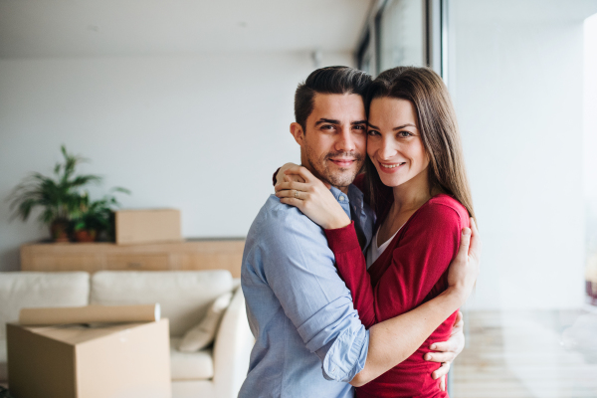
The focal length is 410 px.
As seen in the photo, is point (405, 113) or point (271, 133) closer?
point (405, 113)

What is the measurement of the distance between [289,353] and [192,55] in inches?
163

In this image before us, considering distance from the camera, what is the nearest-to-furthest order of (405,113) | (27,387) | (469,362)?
(405,113) < (27,387) < (469,362)

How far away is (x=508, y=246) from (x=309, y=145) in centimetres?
76

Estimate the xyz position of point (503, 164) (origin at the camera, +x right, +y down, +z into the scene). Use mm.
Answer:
(686, -115, 1359)

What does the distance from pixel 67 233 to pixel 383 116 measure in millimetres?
4109

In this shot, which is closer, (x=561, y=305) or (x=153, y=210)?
(x=561, y=305)

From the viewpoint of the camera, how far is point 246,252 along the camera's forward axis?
101 centimetres

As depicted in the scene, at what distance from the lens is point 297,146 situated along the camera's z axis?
4.50 meters

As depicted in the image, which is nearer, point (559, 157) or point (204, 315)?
point (559, 157)

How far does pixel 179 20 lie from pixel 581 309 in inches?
137

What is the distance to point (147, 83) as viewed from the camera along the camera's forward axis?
449 centimetres

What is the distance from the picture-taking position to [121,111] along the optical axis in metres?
4.51

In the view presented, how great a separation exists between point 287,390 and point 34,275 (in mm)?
3120

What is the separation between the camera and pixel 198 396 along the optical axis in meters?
2.56

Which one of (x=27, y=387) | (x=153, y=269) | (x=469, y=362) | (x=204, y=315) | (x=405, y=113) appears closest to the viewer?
(x=405, y=113)

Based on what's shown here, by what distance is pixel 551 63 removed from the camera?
1090mm

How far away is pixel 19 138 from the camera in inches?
179

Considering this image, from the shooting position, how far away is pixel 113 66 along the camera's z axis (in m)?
4.48

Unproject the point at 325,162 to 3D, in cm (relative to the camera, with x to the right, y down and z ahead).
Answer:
(7, -10, 111)

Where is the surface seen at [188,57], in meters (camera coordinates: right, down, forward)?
(-1.21, -1.56, 4.47)

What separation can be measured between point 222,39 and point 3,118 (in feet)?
8.80

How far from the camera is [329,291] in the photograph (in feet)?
2.96
